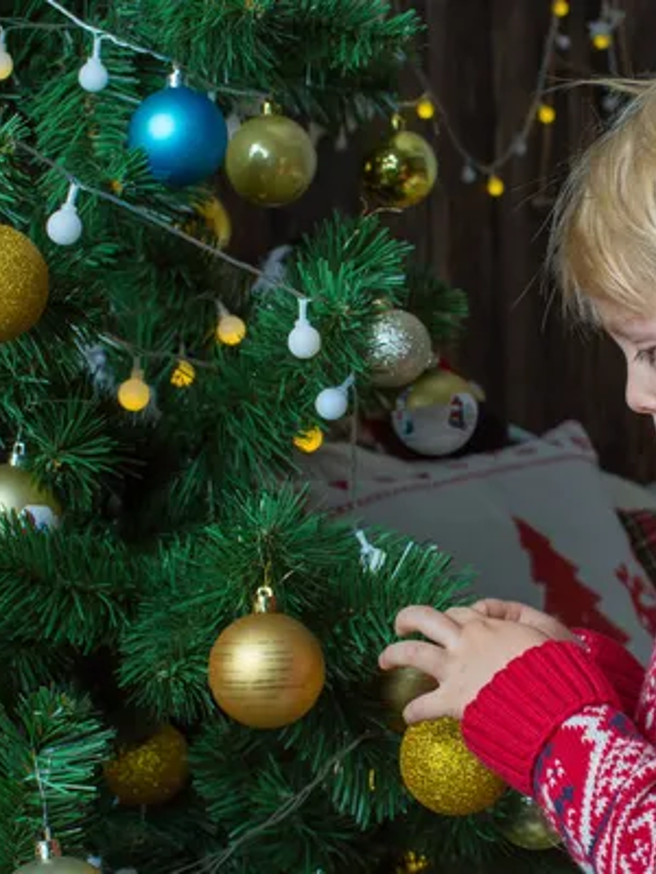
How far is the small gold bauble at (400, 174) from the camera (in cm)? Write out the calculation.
Edge pixels: (400, 130), (400, 209)
Actual size ≈ 6.8 cm
Apparent size = 209 − 130 = 79 px
Focal length ≈ 1660 px
Distance from the camera = focal length × actual size / apparent size = 1660 × 6.8 / 79 = 142.9 cm
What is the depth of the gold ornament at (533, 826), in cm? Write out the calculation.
Edge pixels: (513, 795), (551, 849)
Actual size ≈ 4.4 cm
Apparent size = √((551 − 513)² + (849 − 795)²) = 66 px
Distance from the camera = focal length × actual size / apparent size = 1660 × 4.4 / 66 = 110.7 cm
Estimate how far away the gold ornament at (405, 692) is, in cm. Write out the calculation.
Edge pixels: (430, 676), (391, 728)
Actual size ≈ 4.2 cm
Apparent size = √((430 − 391)² + (728 − 676)²) = 65 px
Distance from the camera = focal length × actual size / apparent size = 1660 × 4.2 / 65 = 107.3 cm
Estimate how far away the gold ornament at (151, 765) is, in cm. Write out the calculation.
Edge pixels: (108, 790), (187, 746)
Actual size ≈ 6.3 cm
Apparent size = √((187 − 108)² + (790 − 746)²) = 90 px
Distance from the camera = focal length × actual size / apparent size = 1660 × 6.3 / 90 = 116.2 cm
